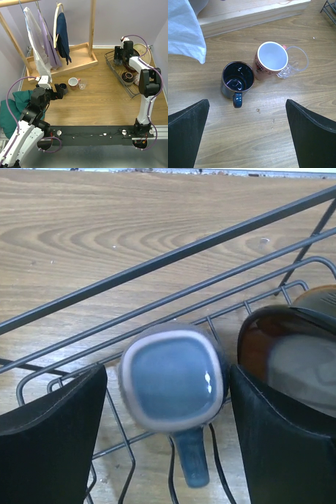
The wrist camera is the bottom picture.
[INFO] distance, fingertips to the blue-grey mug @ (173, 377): 2.8 cm
